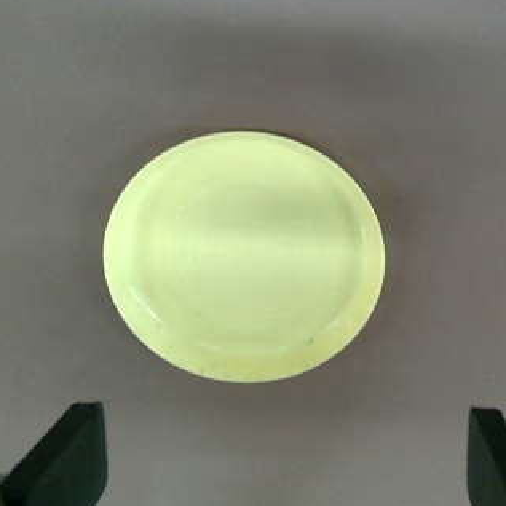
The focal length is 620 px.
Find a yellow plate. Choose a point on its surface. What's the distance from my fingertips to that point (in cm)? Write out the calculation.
Where the fingertips would meet: pixel (292, 420), depth ≈ 16.4 cm
Yellow plate: pixel (245, 249), depth ≈ 42.5 cm
Ahead = object depth - fingertip depth = 42.5 - 16.4 = 26.1 cm
Right of the fingertips ≈ -5.0 cm
Down from the fingertips ≈ -2.3 cm
Distance = √(ahead² + right² + down²) = √(26.1² + (-5.0)² + (-2.3)²) = 26.7 cm
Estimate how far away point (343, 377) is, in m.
0.468
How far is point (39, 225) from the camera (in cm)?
41.2
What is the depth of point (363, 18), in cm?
37.6
